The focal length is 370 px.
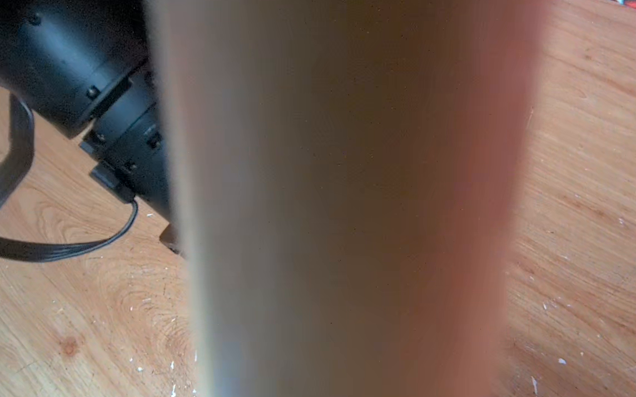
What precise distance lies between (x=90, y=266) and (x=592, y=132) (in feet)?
1.50

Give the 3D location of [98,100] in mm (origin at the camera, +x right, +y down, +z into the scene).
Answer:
(-77, -32, 138)

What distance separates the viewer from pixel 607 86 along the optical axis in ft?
1.21

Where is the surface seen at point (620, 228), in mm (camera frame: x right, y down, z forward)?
(249, 23, 294)

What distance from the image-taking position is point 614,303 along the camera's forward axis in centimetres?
26.5

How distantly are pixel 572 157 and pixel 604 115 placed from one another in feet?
0.21

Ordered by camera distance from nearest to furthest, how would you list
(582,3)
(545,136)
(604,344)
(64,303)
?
(604,344) → (64,303) → (545,136) → (582,3)

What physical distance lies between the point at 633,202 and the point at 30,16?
40.5 cm

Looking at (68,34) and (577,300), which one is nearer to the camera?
(68,34)

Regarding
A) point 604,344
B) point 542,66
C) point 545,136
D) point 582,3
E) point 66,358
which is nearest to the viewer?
point 604,344

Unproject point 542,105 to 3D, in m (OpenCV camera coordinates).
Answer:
(0.221, -0.085, 0.361)

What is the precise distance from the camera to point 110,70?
0.14 m

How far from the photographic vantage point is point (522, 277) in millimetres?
280

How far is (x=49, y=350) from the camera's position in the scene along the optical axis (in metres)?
0.28

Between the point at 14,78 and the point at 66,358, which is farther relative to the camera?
the point at 66,358

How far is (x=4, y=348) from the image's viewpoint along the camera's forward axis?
287 millimetres

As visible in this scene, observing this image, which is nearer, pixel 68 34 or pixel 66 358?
pixel 68 34

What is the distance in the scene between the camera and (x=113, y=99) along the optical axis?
0.461 feet

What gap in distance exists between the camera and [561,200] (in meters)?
0.31

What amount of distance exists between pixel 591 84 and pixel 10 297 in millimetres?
554

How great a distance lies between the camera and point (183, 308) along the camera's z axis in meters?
0.29

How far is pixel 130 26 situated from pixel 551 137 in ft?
1.14

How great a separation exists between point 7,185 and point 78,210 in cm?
22.7
